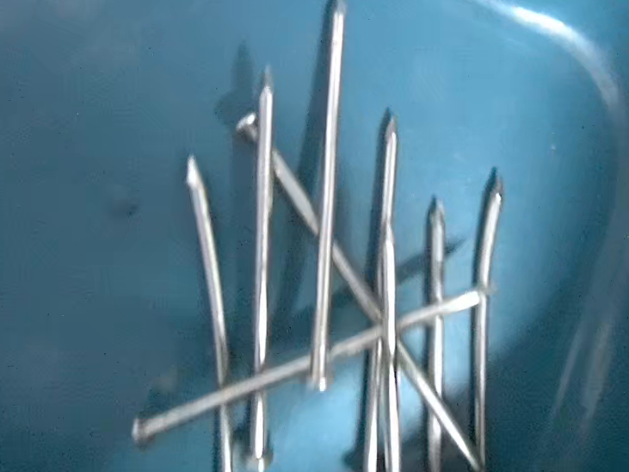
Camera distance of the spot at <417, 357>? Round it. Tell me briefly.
It's roughly 13 centimeters from the lens.

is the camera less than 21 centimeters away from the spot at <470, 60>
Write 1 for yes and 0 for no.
1

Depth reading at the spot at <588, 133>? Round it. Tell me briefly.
Looks like 12 centimeters.

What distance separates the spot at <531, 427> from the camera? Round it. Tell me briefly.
Looks like 13 centimeters.

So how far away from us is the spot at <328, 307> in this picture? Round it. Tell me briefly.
Close to 13 centimeters.

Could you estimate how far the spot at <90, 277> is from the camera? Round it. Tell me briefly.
It's about 13 centimeters away.

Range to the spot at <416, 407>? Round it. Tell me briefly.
Close to 13 centimeters.

